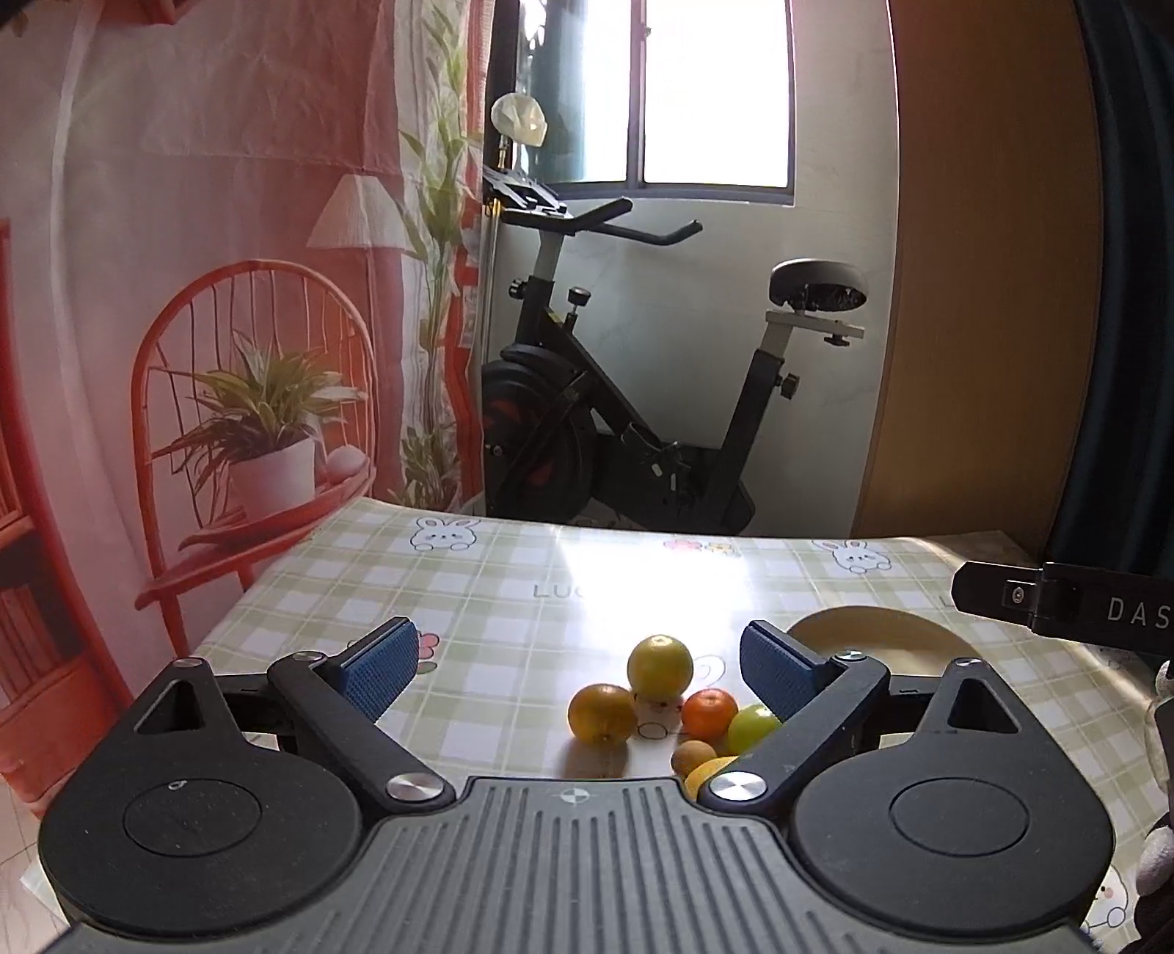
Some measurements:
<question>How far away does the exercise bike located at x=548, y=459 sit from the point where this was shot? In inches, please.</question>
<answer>53.2 in</answer>
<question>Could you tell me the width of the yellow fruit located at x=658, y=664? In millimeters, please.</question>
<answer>44 mm</answer>
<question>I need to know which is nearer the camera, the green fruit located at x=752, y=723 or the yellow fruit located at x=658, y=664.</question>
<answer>The green fruit</answer>
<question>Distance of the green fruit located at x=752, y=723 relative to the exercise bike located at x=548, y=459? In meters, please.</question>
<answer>1.101 m</answer>
